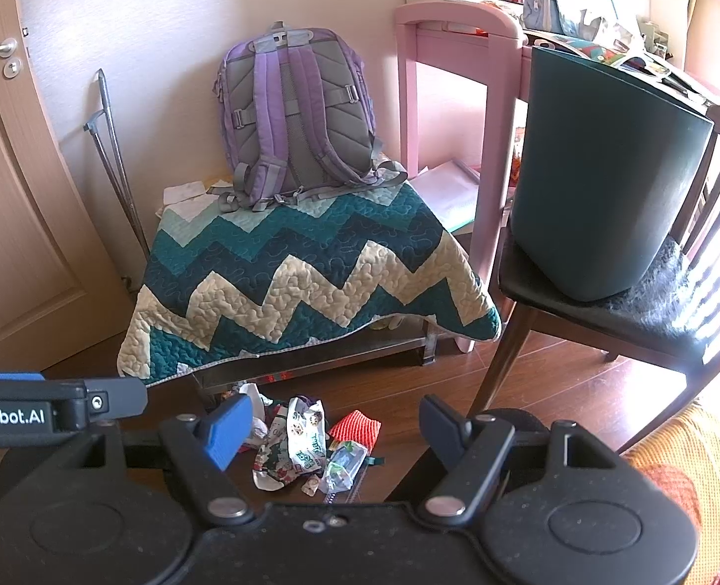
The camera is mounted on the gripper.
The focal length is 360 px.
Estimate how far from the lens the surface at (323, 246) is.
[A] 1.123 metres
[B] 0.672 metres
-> [B] 0.672 metres
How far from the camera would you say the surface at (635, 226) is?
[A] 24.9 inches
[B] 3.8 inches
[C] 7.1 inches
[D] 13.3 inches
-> [D] 13.3 inches
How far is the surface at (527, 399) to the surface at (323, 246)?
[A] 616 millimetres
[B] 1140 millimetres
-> [A] 616 millimetres
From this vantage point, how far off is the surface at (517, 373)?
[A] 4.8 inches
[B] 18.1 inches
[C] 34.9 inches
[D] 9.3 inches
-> [C] 34.9 inches
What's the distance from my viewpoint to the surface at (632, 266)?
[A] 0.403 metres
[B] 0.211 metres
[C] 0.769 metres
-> [A] 0.403 metres
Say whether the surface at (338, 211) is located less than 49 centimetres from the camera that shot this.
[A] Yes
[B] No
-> [B] No
